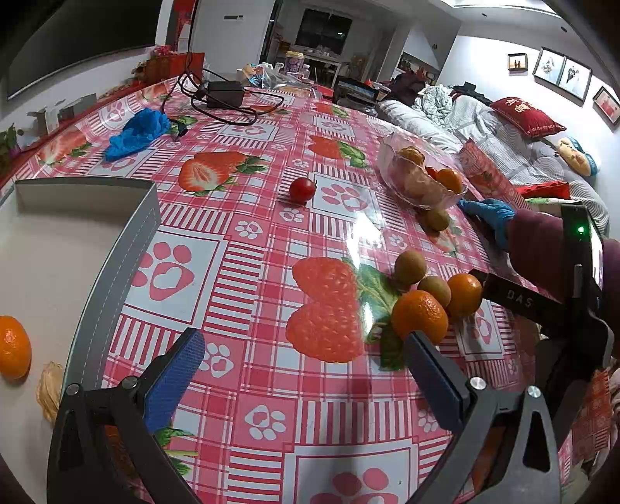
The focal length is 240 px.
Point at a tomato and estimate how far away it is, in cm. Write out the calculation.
Location: (302, 189)
Opposite edges: (289, 190), (316, 190)
Size in pixels = 316 - 289 = 27 px
Real size ≈ 2.2 cm
Distance = focal length * real size / size in pixels = 240 * 2.2 / 27 = 19.6 cm
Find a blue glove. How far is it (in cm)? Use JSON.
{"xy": [496, 212], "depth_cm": 25.2}
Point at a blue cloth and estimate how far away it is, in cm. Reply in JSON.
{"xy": [147, 125], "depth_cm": 20.7}
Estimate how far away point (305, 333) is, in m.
0.13
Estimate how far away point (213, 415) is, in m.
0.09
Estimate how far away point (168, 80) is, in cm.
32.9
